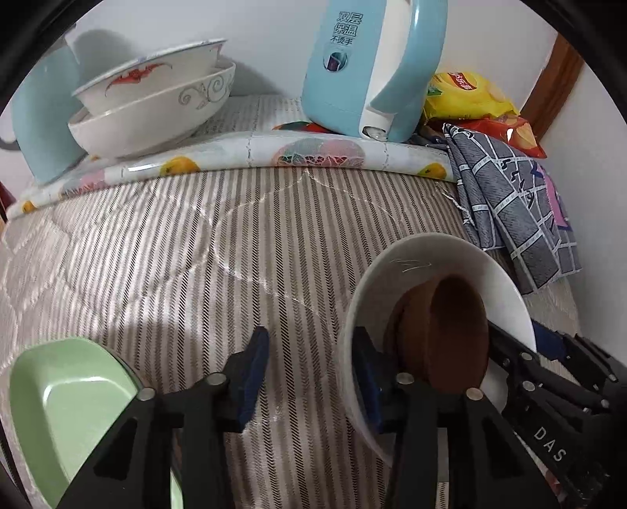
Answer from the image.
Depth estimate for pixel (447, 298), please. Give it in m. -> about 0.109 m
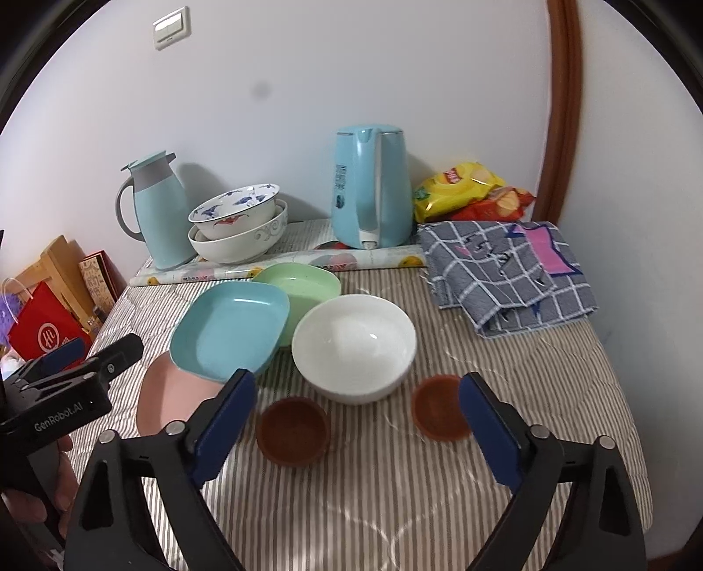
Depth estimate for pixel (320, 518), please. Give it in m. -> about 0.184 m
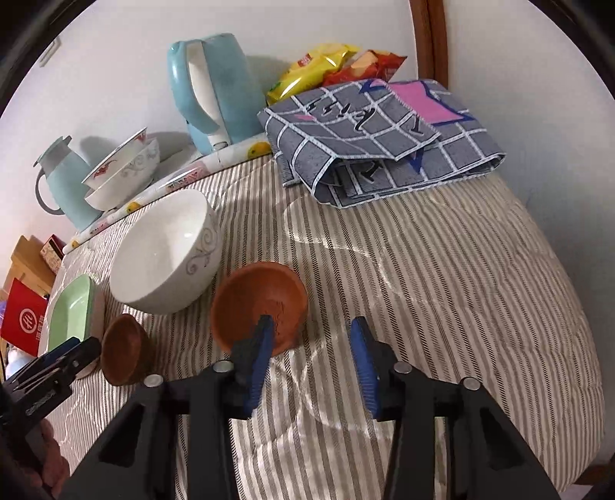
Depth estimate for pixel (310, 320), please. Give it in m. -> about 0.169 m
